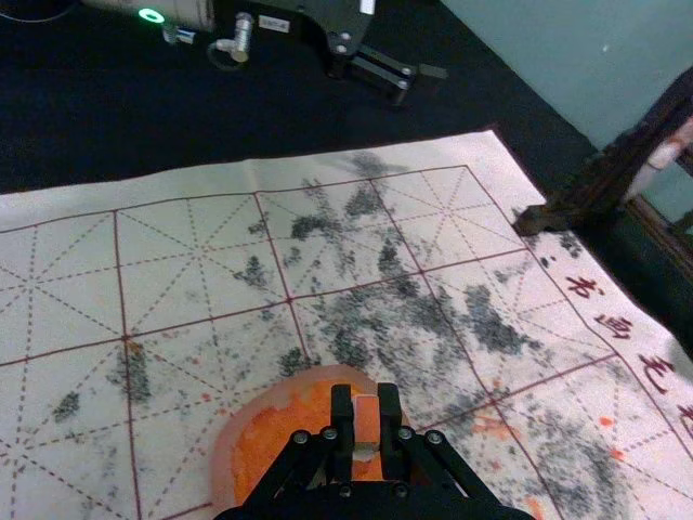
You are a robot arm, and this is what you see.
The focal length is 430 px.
Q: Report the depth value at point (312,226). Report lengths in m.
A: 0.319 meters.
Q: Report the depth value at point (131,300). Report lengths in m.
A: 0.260 meters.
Q: Report the depth value at point (681,280). Report lengths in m.
A: 0.339 meters.
